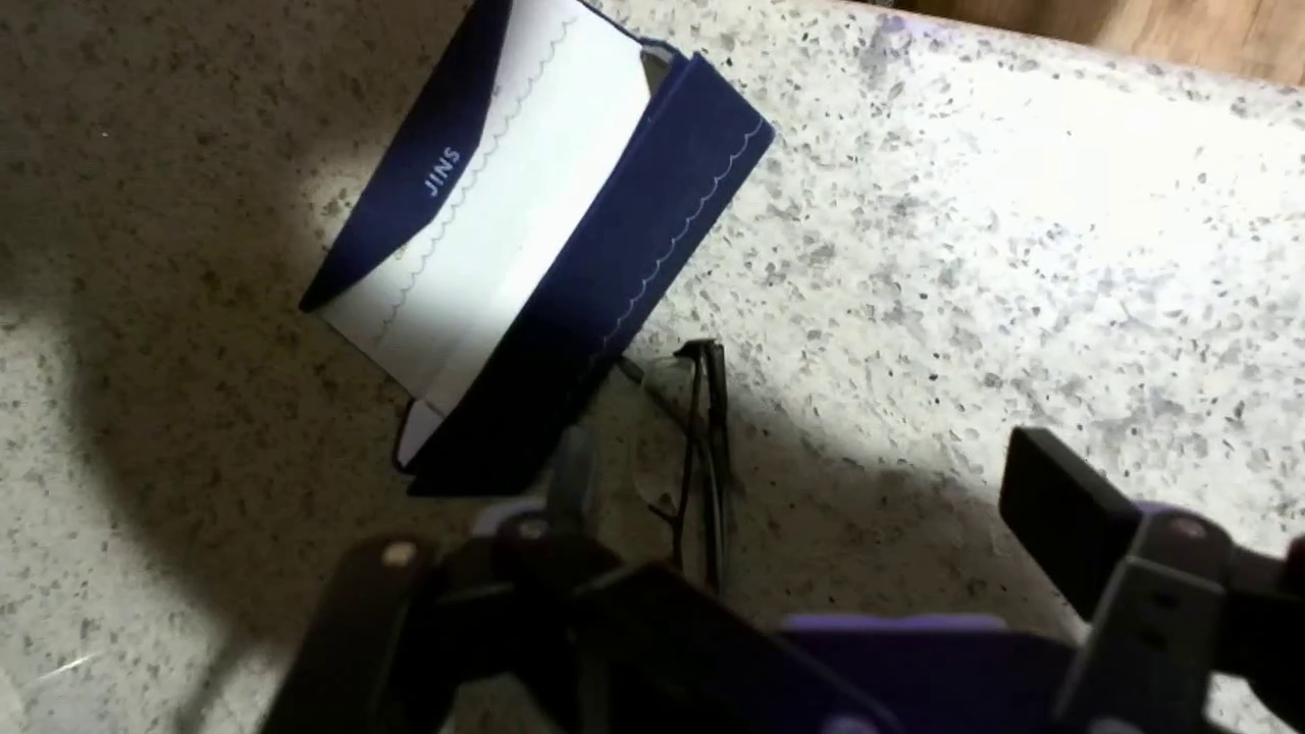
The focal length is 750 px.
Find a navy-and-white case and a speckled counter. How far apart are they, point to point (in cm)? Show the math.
Navy-and-white case: pixel (565, 279), depth ≈ 22.8 cm
Speckled counter: pixel (918, 256), depth ≈ 24.7 cm
Offset across the image ≈ 11.4 cm
Depth offset = 24.7 - 22.8 = 1.9 cm
Distance = sqrt(offset across the image^2 + depth offset^2) = sqrt(11.4^2 + 1.9^2) = 11.6 cm
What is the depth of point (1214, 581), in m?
0.097
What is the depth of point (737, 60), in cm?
26.0
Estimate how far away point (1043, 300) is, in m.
0.237
